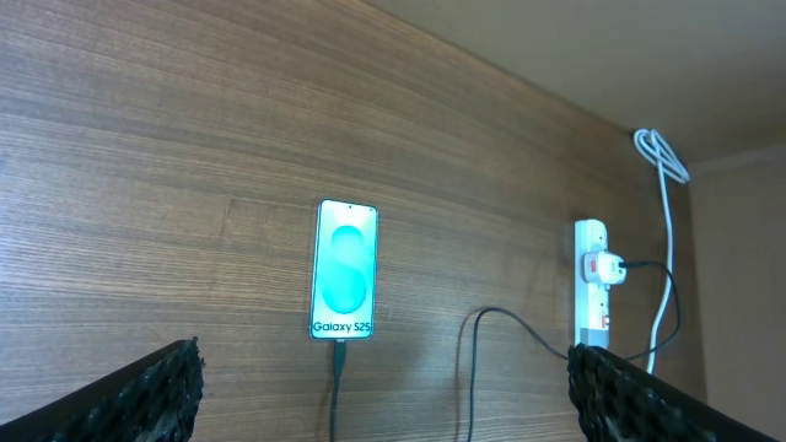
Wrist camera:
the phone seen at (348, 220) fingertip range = 34.9 centimeters.
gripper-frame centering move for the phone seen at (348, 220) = Left by 5.0 centimeters; down by 11.9 centimeters.
